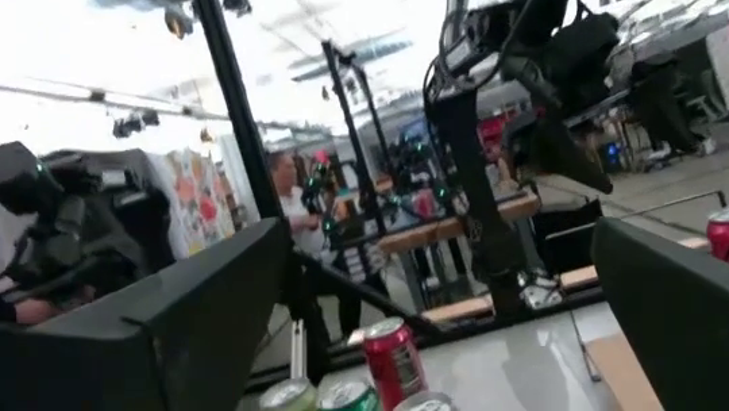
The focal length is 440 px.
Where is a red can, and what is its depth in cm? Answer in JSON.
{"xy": [388, 338], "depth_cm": 56.0}
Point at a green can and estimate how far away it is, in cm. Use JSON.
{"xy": [355, 388], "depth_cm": 42.0}
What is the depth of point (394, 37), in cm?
483.0
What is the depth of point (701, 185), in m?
3.650
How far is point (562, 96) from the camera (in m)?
0.408
